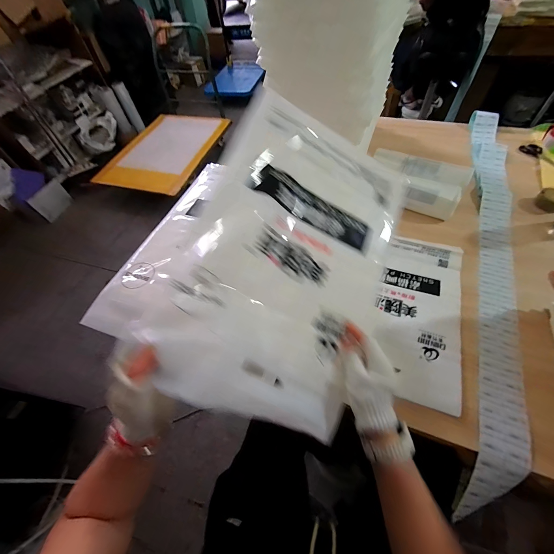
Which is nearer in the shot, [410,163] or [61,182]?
[410,163]

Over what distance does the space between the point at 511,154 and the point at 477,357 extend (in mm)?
835

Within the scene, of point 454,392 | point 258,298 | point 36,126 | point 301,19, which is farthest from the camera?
point 36,126

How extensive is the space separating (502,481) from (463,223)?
0.625 metres

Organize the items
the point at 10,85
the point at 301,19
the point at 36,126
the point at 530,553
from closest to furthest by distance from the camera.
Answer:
the point at 301,19 < the point at 530,553 < the point at 10,85 < the point at 36,126

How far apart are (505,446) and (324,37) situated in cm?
93.1

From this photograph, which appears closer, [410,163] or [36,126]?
[410,163]

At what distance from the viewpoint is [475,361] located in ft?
1.809

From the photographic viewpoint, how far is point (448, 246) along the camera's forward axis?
72.0 cm

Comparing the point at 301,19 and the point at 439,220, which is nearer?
the point at 301,19

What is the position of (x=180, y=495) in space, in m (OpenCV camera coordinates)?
(-0.411, 0.933, 1.108)

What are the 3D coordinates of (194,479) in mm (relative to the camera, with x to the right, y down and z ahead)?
(-365, 892, 1144)

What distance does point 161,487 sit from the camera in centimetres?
109.9

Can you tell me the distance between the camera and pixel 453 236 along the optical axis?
29.43 inches

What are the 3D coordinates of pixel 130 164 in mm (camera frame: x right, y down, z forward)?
(-1165, -895, 2061)

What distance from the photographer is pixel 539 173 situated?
33.00 inches

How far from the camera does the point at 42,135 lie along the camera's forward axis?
198.7 centimetres

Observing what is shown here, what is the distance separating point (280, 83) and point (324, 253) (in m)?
0.598

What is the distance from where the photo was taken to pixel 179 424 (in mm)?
1208

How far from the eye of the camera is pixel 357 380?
332 millimetres

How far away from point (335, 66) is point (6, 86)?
2405 mm

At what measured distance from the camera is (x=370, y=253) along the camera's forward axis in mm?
417

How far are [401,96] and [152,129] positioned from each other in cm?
214.1
